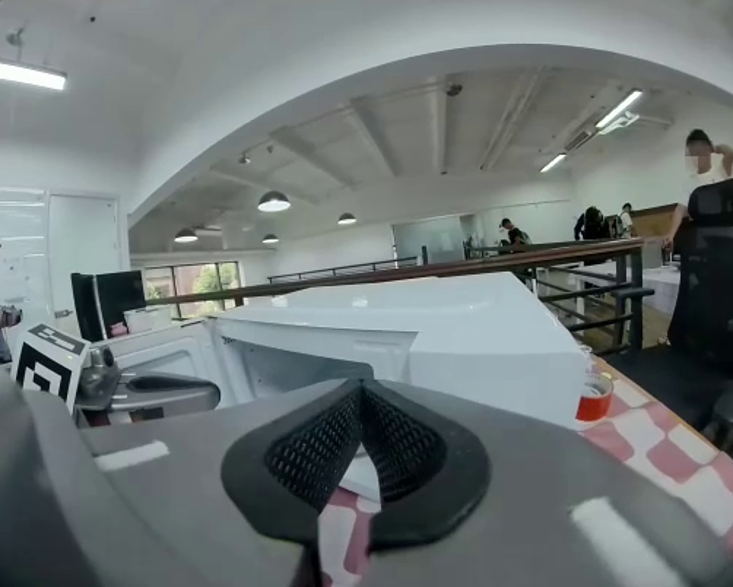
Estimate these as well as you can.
Estimate the real-world distance between point [459, 383] and point [187, 180]. (Unit: m)
Answer: 2.59
Can you measure point [323, 326] to point [285, 117]? (Unit: m)
Answer: 1.63
Estimate how far point [421, 193] lies from point [441, 186] in the physical scene. (Unit: m)
Answer: 0.57
farther from camera: point [441, 186] than point [454, 151]?
Answer: Yes.
What is the distance between the camera and point [285, 117]? (Unit: m)
Answer: 1.16
Which is closer to the camera if you compare point [459, 383] and point [323, 326]?
Answer: point [459, 383]
Which is at a greater distance from the camera, point [421, 193] or point [187, 180]?
Answer: point [421, 193]
